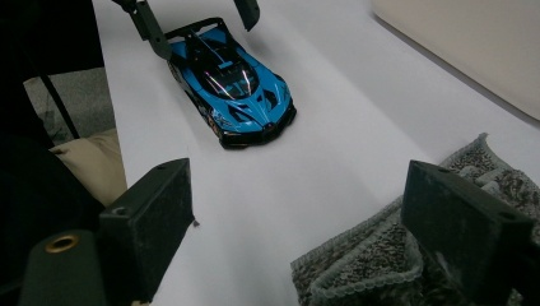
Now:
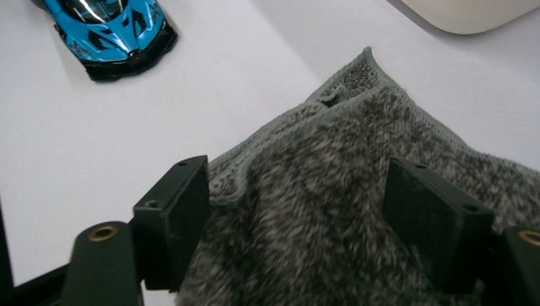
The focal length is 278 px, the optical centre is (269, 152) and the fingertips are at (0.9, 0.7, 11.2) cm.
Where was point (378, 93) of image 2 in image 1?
[502, 176]
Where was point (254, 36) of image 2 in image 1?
[363, 116]
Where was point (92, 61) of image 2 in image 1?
[232, 131]
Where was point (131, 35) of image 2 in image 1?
[264, 110]
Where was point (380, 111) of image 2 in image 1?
[507, 193]
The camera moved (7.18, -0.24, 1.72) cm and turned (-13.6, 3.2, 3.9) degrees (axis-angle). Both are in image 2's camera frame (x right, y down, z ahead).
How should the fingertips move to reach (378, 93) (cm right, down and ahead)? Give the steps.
Match in image 1: (502, 176)
Lens distortion: small
Corrected for the turn = (502, 176) rotated by (13.6, -3.2, -3.9) degrees = (479, 95)
Parallax in x = 479 − 378 = 101 px
Pixels from centre = 479 − 269 = 210 px
Depth = (focal length × move right − pixels from centre × move ahead) ÷ parallax = (278 × 7.18 − 210 × 1.72) ÷ 101 = (1996.04 − 361.2) ÷ 101 = 1634.84 ÷ 101 = 16.2 cm
Right of the camera = (x − centre x) × depth ÷ focal length = (378 − 269) × 16.2 ÷ 278 = 6.4 cm
Down from the camera = (y − centre y) × depth ÷ focal length = (93 − 152) × 16.2 ÷ 278 = -3.4 cm
From the fingertips = (right, down, depth) − fingertips = (6.4, -3.4, 16.2) − (0.9, 0.7, 11.2) = (5.5, -4.1, 5.0) cm
Would the fingertips close on that exact spot? no
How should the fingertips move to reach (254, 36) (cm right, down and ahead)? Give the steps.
Match in image 1: (363, 116)
Lens distortion: small
Corrected for the turn = (363, 116) rotated by (13.6, -3.2, -3.9) degrees = (346, 40)
Parallax in x = 346 − 254 = 92 px
Pixels from centre = 346 − 269 = 77 px
Depth = (focal length × move right − pixels from centre × move ahead) ÷ parallax = (278 × 7.18 − 77 × 1.72) ÷ 92 = (1996.04 − 132.44) ÷ 92 = 1863.6 ÷ 92 = 20.3 cm
Right of the camera ≈ -1.2 cm
Down from the camera ≈ -8.6 cm
From the fingertips = (right, down, depth) − fingertips = (-1.2, -8.6, 20.3) − (0.9, 0.7, 11.2) = (-2.1, -9.3, 9.1) cm
Would the fingertips close on that exact spot? no
